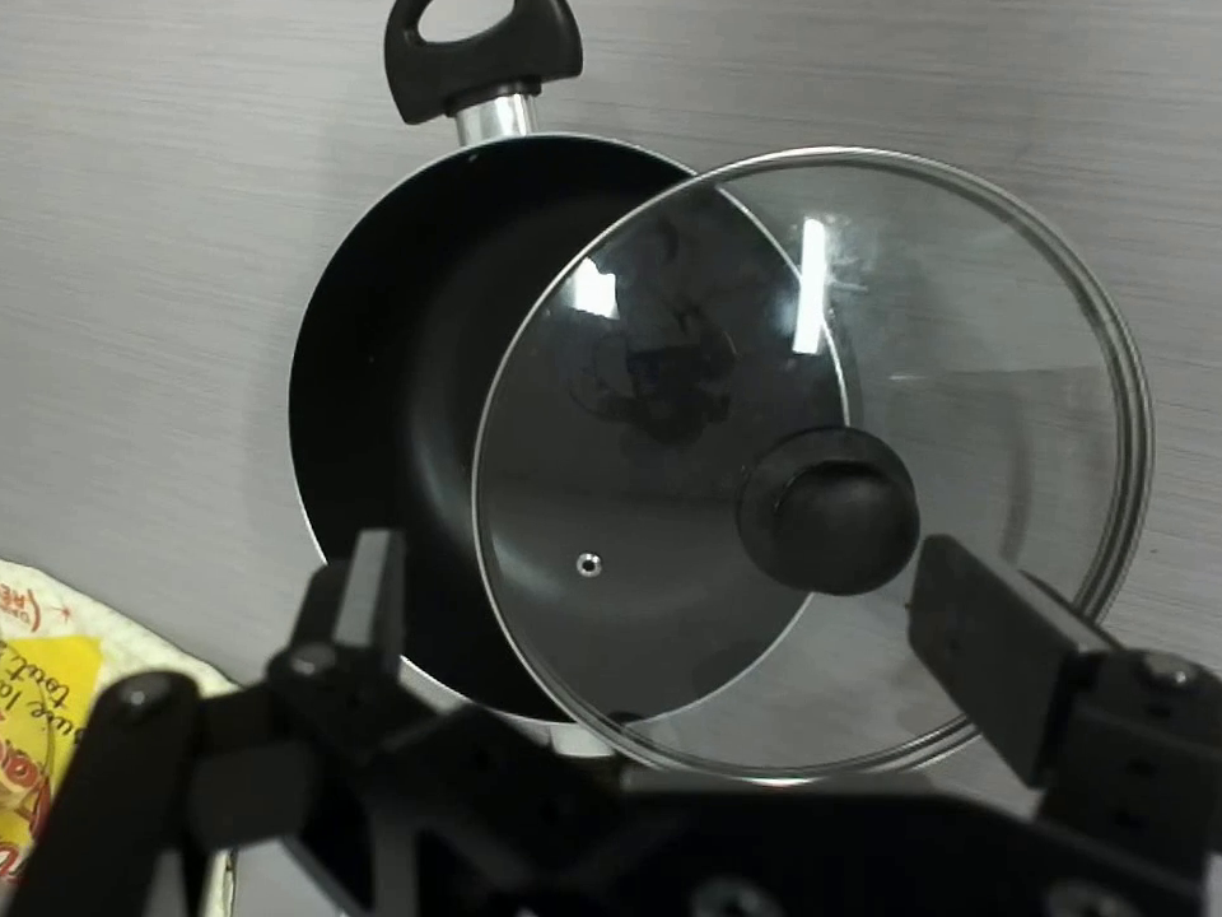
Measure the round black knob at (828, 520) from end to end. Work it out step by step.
Physical size ~ 5.5 cm
Edges: (828, 428), (828, 592)
Apparent size = 592 - 428 = 164 px
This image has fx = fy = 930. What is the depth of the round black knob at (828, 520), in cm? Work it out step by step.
Distance from the camera = focal length * physical size / apparent size = 930 * 5.5 / 164 = 31.2 cm
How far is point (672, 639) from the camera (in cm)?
35.7
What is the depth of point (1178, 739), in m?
0.097
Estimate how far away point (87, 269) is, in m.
0.623
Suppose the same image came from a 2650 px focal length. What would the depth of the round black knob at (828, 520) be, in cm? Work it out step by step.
Distance from the camera = focal length * physical size / apparent size = 2650 * 5.5 / 164 = 88.9 cm
